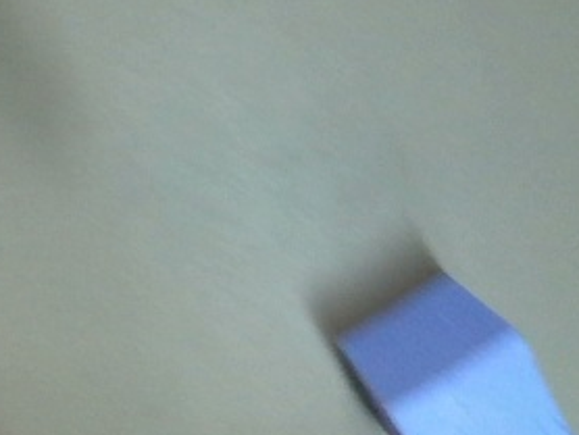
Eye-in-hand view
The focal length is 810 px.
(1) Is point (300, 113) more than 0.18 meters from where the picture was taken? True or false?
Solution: true
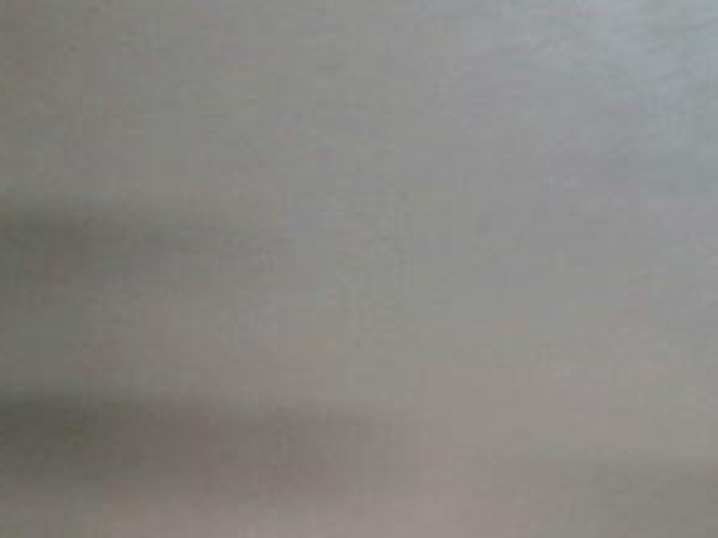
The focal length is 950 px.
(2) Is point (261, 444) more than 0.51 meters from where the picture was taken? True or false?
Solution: false
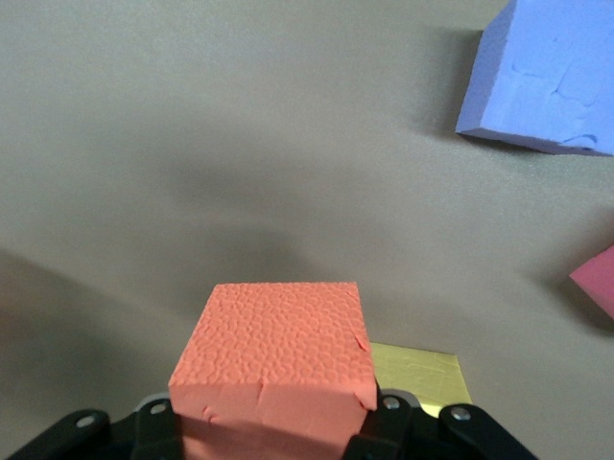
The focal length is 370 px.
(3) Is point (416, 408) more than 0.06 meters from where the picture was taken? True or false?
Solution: true
